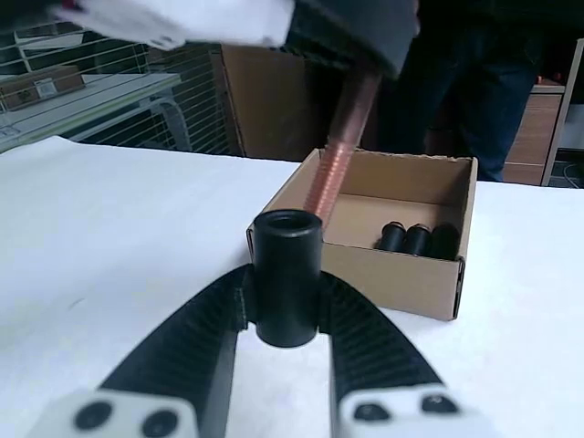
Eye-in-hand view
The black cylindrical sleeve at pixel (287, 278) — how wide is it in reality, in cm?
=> 2.0 centimeters
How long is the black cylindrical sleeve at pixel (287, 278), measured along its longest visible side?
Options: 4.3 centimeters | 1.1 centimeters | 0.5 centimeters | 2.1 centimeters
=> 4.3 centimeters
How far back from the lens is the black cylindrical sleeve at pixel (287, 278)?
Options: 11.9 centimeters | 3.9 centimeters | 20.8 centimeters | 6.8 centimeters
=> 11.9 centimeters
